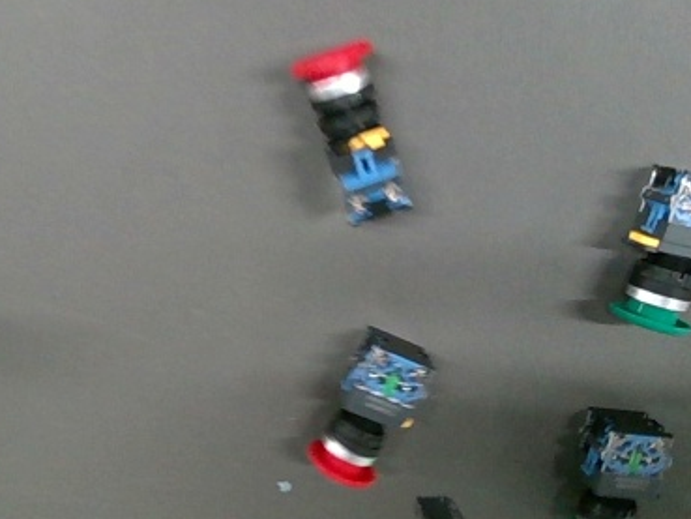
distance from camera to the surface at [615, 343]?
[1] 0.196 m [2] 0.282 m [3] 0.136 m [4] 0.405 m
4
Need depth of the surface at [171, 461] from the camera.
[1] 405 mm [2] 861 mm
1
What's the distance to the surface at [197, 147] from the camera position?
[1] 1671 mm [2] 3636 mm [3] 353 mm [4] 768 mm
3
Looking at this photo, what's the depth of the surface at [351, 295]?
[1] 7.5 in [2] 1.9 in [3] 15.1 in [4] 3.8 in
3
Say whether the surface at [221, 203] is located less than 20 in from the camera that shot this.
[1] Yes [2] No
1
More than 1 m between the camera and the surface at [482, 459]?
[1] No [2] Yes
1
